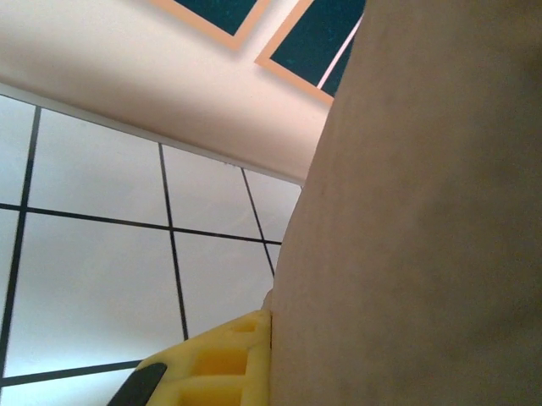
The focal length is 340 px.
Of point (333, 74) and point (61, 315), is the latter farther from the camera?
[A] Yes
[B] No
B

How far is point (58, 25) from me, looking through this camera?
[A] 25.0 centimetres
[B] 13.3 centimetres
A

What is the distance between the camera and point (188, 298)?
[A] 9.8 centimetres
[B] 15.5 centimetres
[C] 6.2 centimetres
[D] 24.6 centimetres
D

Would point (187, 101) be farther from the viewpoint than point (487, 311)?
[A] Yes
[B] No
A

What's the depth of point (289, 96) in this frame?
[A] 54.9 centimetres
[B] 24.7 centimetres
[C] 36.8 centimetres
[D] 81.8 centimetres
C

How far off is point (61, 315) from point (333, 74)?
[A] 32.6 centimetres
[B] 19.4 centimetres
A

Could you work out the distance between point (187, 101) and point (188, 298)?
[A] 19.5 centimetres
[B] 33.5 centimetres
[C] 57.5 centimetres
A

